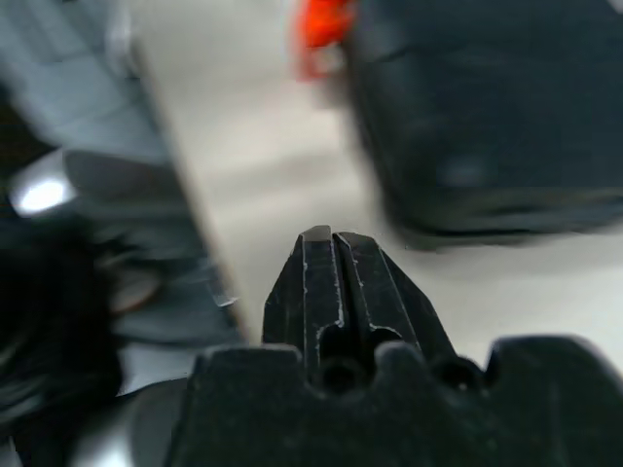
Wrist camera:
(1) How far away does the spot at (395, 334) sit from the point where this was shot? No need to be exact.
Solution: The depth is 6 centimeters.
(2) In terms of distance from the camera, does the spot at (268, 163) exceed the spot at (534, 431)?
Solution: Yes
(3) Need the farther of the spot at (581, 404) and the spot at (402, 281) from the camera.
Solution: The spot at (402, 281) is more distant.
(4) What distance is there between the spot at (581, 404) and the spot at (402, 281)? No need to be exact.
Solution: 3 centimeters
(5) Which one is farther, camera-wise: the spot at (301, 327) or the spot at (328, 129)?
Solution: Farther: the spot at (328, 129)
